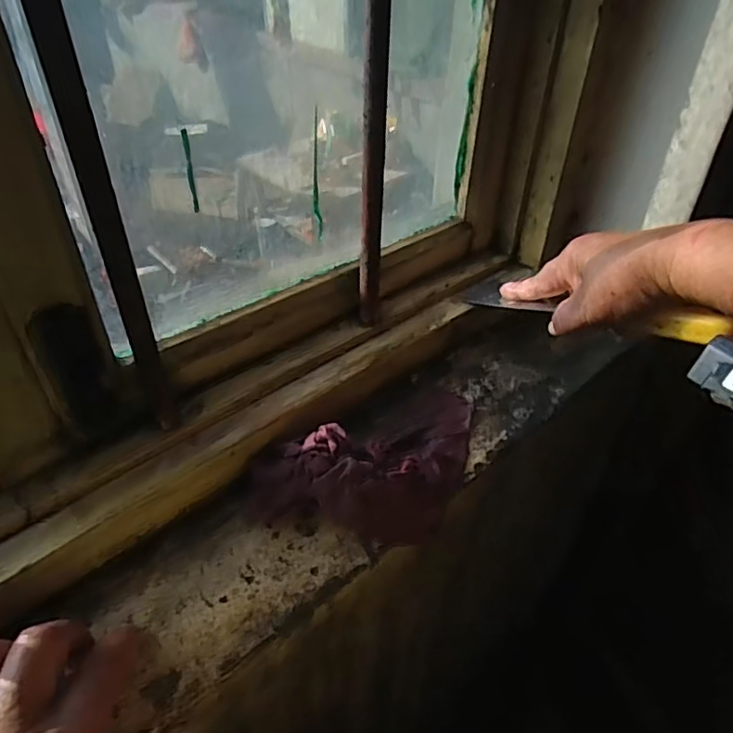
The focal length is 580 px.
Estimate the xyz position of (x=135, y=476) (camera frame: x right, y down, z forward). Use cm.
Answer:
(-13.8, 6.6, 34.5)

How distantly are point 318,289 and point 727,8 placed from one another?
32.3cm

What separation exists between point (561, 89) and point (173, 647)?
0.46m

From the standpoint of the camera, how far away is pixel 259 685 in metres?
0.33

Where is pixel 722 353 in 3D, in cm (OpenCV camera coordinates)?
(19.4, -0.7, 31.3)

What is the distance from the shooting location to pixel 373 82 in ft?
1.12

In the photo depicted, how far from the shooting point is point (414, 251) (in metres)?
0.49

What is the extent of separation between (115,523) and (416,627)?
11.44 inches

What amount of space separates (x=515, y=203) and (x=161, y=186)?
31.7cm

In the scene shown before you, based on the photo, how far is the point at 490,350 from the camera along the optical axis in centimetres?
50.4

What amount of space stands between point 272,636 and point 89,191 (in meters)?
0.25

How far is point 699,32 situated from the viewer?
1.267 feet

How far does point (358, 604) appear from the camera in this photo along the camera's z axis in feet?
1.22

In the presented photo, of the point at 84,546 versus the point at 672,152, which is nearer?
the point at 84,546

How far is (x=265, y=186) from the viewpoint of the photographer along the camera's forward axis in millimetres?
372

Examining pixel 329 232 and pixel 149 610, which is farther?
pixel 329 232

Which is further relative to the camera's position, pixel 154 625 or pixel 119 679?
pixel 154 625

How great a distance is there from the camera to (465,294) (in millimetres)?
503

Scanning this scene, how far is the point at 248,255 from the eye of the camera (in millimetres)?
389

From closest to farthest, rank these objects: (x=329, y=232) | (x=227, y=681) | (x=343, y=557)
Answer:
1. (x=227, y=681)
2. (x=343, y=557)
3. (x=329, y=232)

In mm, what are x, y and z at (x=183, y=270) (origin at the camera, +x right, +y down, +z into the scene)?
(-114, -60, 359)

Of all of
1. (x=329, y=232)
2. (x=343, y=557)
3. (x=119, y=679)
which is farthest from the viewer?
(x=329, y=232)

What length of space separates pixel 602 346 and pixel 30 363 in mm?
439
